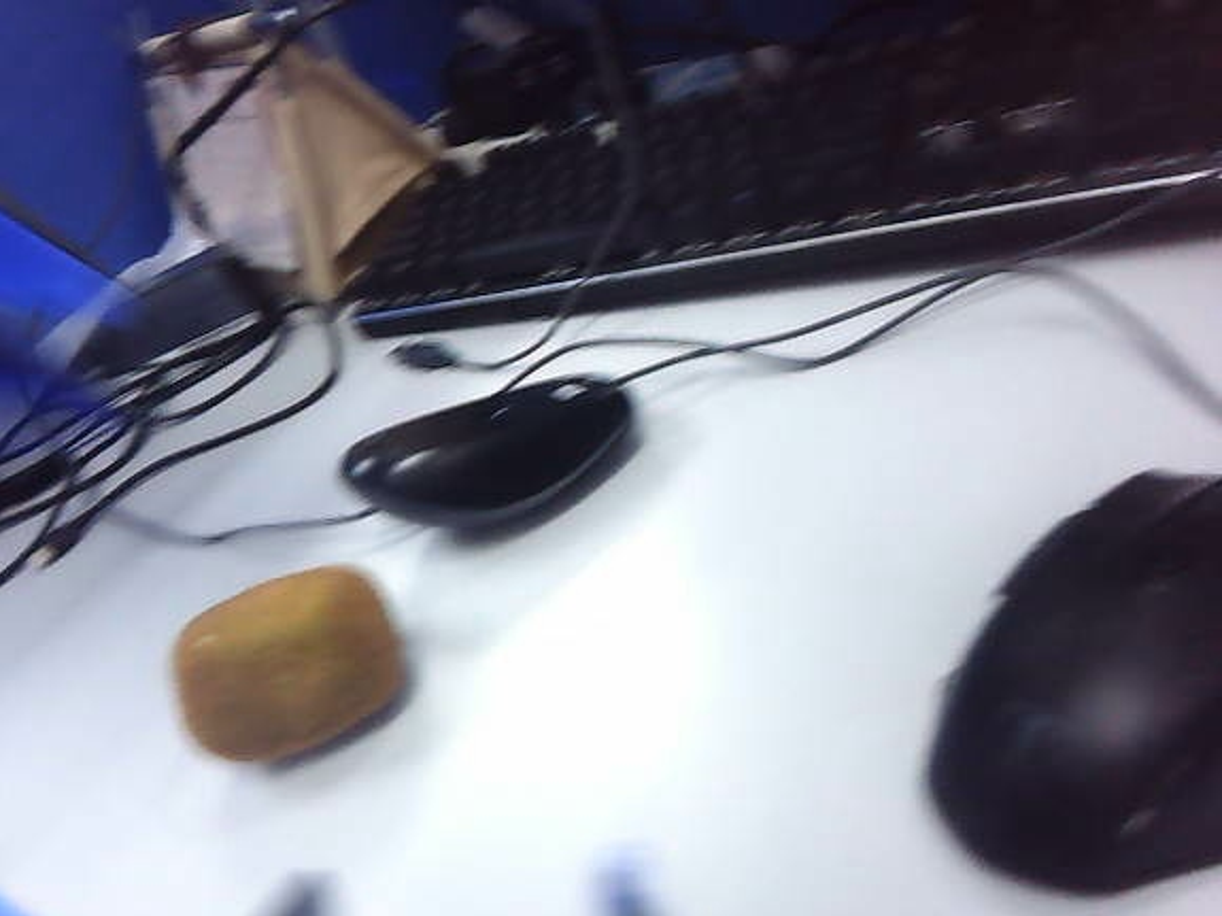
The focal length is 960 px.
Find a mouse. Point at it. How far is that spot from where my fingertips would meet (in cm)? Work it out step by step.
Where the fingertips would meet: pixel (463, 883), depth ≈ 9.6 cm
Mouse: pixel (1078, 742), depth ≈ 19.4 cm
Forward = object depth - fingertip depth = 19.4 - 9.6 = 9.8 cm
Right of the fingertips ≈ 11.4 cm
Down from the fingertips ≈ 1.0 cm
Total distance = √(forward² + right² + down²) = √(9.8² + 11.4² + 1.0²) = 15.1 cm
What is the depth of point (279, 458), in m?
0.464
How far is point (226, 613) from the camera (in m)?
0.293
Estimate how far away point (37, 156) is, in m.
0.551
